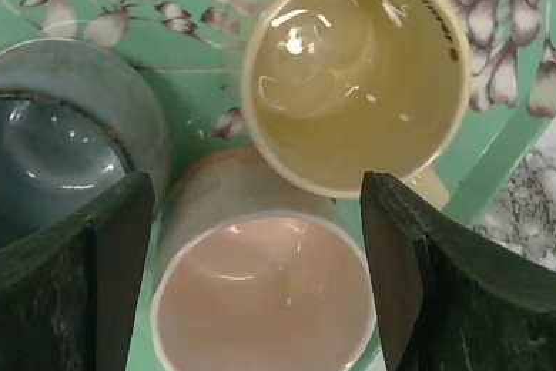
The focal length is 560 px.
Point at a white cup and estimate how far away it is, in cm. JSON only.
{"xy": [265, 306], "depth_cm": 28.0}
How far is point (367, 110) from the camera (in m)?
0.256
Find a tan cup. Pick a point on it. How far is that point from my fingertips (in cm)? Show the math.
Where the fingertips would meet: at (256, 181), depth ≈ 14.9 cm
Tan cup: at (351, 66), depth ≈ 27.7 cm
Ahead = object depth − fingertip depth = 27.7 − 14.9 = 12.8 cm
Right of the fingertips ≈ 4.1 cm
Down from the fingertips ≈ -4.1 cm
Distance = √(ahead² + right² + down²) = √(12.8² + 4.1² + (-4.1)²) = 14.1 cm
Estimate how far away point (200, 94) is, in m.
0.276
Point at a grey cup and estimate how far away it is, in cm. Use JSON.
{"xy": [40, 123], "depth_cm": 26.3}
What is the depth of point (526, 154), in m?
0.304
